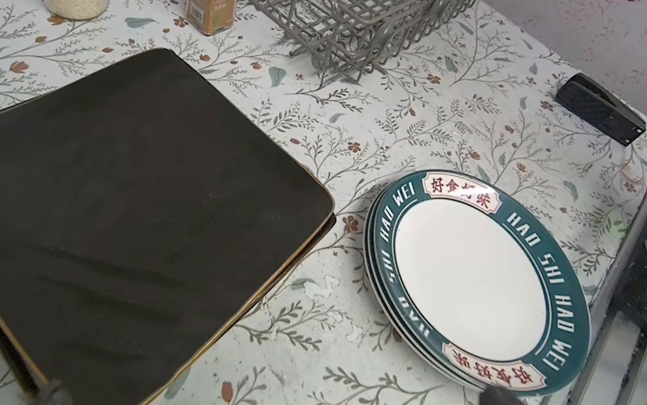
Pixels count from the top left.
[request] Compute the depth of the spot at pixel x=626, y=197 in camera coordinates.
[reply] About 53.3 cm
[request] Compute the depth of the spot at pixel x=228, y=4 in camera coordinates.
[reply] About 44.6 cm
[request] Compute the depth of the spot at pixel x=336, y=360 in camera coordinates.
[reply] About 31.4 cm
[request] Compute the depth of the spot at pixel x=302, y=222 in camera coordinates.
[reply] About 29.8 cm
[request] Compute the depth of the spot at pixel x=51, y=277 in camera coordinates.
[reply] About 22.5 cm
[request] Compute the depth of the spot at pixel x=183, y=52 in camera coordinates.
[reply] About 43.3 cm
